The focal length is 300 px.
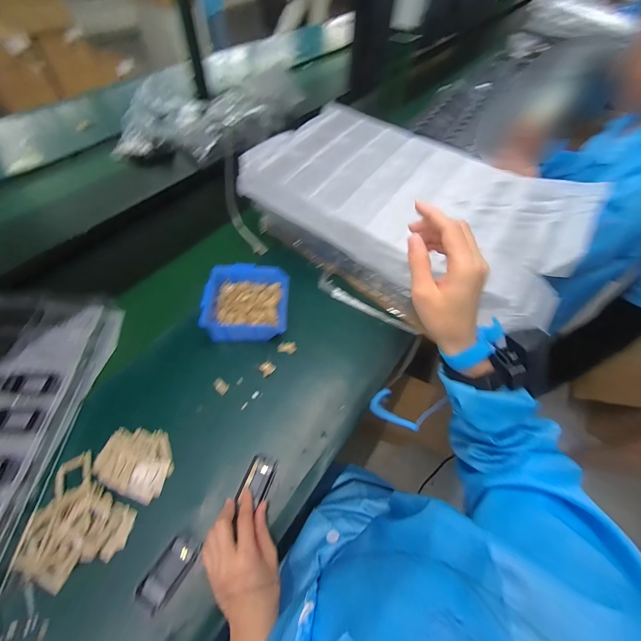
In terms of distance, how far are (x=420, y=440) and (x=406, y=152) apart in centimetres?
93.8

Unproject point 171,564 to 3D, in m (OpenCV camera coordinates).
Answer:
(-0.181, 0.297, 0.359)

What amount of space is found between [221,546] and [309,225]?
469 millimetres

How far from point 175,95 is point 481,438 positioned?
4.263 feet

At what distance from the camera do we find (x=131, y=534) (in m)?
0.374

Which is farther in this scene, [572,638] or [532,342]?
[532,342]

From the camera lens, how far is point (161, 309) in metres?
0.570

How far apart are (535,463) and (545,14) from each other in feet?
8.329

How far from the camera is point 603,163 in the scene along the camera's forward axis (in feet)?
1.973

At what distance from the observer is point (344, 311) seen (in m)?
0.574

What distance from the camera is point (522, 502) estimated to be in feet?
0.914

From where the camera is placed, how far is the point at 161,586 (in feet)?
1.140

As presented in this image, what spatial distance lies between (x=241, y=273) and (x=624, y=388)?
4.464 feet

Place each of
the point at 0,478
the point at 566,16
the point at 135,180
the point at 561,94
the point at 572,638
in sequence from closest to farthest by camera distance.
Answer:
the point at 572,638 → the point at 0,478 → the point at 135,180 → the point at 566,16 → the point at 561,94

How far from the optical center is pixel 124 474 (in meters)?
0.401

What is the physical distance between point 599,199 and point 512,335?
0.385 metres

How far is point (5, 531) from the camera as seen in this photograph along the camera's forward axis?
0.351m

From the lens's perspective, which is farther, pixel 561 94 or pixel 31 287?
pixel 561 94

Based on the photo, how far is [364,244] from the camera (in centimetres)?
48.4

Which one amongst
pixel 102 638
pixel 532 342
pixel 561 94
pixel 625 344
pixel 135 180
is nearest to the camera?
pixel 532 342

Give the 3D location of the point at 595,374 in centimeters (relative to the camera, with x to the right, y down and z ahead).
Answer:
(106.5, 20.9, 114.2)

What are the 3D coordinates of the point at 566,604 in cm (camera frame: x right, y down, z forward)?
(13.9, 16.1, 16.7)

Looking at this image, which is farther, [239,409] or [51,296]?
[51,296]
